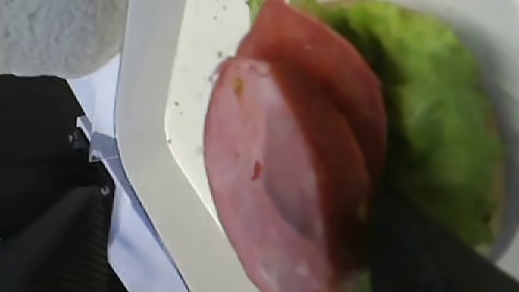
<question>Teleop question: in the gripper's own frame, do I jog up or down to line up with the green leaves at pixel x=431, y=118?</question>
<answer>up</answer>
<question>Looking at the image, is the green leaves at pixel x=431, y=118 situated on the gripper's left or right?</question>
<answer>right</answer>
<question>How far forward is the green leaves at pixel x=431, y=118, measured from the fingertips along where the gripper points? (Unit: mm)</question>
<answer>13 mm</answer>
